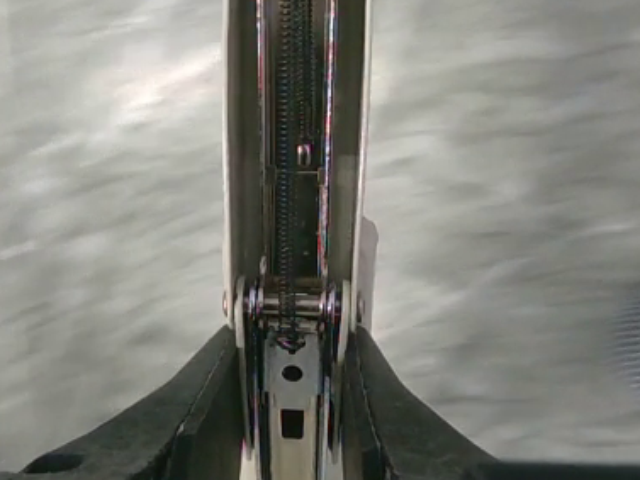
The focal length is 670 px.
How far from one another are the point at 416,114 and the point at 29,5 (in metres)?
0.193

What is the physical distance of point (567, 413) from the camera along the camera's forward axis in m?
0.279

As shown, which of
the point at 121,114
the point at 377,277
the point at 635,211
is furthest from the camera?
the point at 121,114

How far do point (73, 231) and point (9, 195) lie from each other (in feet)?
0.134

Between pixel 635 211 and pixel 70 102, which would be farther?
pixel 70 102

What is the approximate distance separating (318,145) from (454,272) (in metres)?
0.182

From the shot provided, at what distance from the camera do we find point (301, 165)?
113mm

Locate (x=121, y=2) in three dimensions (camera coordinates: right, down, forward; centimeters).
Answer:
(-9.1, -10.8, 30.5)

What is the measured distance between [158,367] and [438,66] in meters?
0.194

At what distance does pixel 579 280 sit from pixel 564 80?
0.080 meters

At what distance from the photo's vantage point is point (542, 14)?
0.258 m

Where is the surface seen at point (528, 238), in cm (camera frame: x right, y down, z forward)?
(8.5, -0.1, 27.2)

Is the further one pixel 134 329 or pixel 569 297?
pixel 134 329

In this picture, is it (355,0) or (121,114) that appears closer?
(355,0)

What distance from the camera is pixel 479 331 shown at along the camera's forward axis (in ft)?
0.929

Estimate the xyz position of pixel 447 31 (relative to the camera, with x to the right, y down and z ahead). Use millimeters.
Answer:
(51, -83, 269)

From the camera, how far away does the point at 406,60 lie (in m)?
0.275

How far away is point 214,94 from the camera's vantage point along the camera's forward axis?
0.299 meters

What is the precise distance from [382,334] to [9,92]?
21.7cm

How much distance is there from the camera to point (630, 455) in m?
0.274

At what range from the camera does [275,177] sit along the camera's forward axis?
11.4cm

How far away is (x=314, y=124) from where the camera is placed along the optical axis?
0.111 meters

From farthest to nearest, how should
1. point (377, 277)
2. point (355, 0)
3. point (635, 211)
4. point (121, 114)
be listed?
point (121, 114)
point (377, 277)
point (635, 211)
point (355, 0)
